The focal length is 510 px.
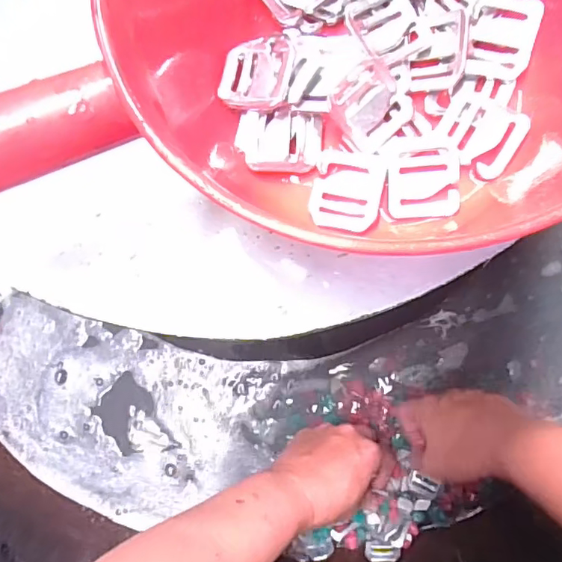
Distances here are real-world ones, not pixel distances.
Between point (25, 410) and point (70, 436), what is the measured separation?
0.054 metres

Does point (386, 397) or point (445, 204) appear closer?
point (445, 204)

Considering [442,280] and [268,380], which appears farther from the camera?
[268,380]

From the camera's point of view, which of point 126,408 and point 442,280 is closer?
point 442,280

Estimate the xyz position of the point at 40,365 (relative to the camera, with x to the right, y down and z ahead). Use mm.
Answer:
(-236, 83, 500)

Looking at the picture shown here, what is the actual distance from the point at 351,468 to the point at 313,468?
0.098 ft

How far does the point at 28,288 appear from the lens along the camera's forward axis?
0.240 meters

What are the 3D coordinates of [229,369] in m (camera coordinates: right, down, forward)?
(-0.048, 0.083, 0.479)

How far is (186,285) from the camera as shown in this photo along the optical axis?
0.238 meters

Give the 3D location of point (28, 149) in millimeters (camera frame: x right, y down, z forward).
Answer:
(-76, -40, 154)

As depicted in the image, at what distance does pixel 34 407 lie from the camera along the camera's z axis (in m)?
0.495

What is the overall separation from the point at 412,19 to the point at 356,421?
1.117ft

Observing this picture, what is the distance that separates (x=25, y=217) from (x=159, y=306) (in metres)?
0.080

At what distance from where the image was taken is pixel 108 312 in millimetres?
236

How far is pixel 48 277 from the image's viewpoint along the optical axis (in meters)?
0.240

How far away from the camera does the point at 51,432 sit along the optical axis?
0.489 metres

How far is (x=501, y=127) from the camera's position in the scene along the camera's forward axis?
8.63 inches

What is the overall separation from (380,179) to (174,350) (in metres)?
0.319

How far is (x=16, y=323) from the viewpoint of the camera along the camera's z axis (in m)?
0.509

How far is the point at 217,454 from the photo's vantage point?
47.2cm

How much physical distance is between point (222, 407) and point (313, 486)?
0.440ft
